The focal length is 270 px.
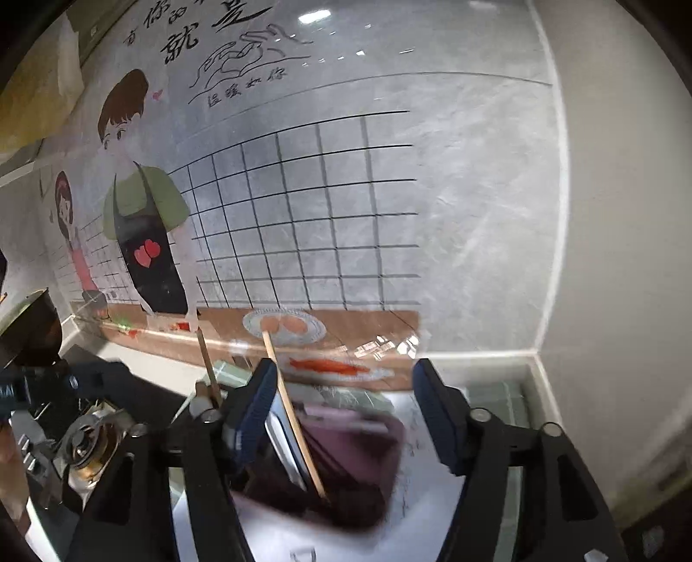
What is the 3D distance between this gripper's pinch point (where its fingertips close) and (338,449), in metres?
0.09

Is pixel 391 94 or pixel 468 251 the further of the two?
pixel 468 251

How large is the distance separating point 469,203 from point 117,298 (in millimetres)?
649

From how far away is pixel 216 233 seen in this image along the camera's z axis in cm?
28.2

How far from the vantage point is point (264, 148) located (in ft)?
0.72

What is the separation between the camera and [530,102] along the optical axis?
0.14m

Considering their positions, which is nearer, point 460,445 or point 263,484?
point 460,445

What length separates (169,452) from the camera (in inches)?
2.34

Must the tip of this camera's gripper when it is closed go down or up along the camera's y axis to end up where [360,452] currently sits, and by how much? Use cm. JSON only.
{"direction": "down", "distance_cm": 7.8}

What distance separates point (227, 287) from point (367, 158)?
0.23 metres

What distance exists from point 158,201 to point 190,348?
24.9 centimetres

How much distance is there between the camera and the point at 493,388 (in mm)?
264

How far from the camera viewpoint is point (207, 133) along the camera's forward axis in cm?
22.0

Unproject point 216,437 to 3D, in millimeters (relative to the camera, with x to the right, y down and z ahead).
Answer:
(-40, 45, 68)

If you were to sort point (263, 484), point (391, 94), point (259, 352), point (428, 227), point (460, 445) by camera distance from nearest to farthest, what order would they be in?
point (460, 445) < point (263, 484) < point (391, 94) < point (428, 227) < point (259, 352)

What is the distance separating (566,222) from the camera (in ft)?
0.59

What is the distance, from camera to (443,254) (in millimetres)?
234

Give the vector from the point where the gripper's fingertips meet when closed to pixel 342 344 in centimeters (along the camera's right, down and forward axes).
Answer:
(-0.4, 2.4, 18.6)

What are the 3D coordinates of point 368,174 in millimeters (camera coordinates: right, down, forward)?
(20, -104, 214)

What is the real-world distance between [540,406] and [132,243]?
599 mm

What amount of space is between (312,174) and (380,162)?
0.06 metres

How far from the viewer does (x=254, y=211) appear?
0.26 meters

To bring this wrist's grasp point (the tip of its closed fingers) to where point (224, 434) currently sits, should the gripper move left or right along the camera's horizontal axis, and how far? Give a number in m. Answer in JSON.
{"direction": "left", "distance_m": 0.039}

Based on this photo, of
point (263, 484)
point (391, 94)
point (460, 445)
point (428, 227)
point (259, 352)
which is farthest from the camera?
point (259, 352)

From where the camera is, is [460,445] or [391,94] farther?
[391,94]

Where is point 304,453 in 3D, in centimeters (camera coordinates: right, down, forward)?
(-3.0, 11.9, 17.1)

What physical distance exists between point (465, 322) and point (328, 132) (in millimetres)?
231
